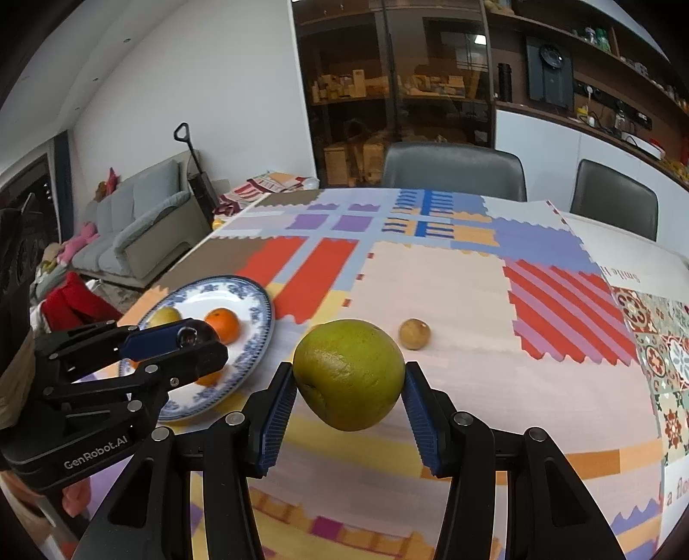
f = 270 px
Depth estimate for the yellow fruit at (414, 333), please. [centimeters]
22.5 cm.

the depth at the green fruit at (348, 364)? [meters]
That's 0.093 m.

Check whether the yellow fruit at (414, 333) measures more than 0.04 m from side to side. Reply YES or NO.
NO

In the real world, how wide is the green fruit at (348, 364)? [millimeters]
Somewhere near 45 mm.

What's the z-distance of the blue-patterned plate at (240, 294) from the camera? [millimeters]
314 mm from the camera.

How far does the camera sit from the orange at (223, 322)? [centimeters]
The depth is 24.7 cm.

